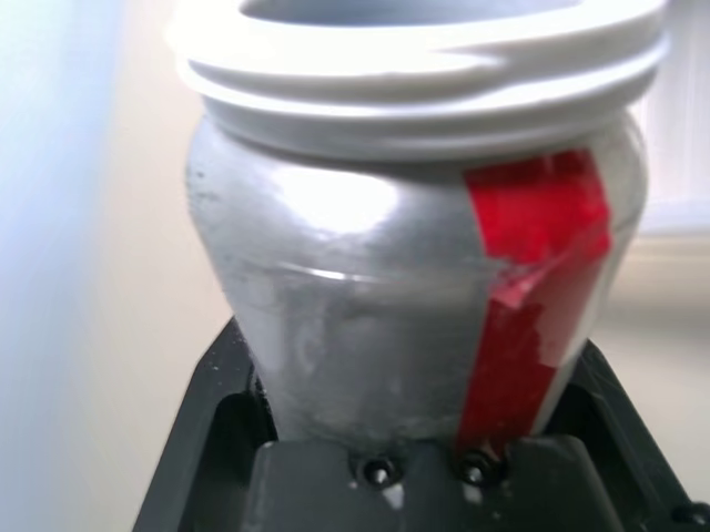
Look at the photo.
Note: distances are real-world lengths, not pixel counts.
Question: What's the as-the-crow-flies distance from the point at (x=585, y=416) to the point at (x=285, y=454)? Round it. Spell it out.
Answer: five centimetres

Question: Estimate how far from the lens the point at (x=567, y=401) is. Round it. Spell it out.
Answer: eight centimetres

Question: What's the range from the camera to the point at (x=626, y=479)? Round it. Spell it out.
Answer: seven centimetres

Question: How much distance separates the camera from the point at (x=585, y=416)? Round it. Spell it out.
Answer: eight centimetres

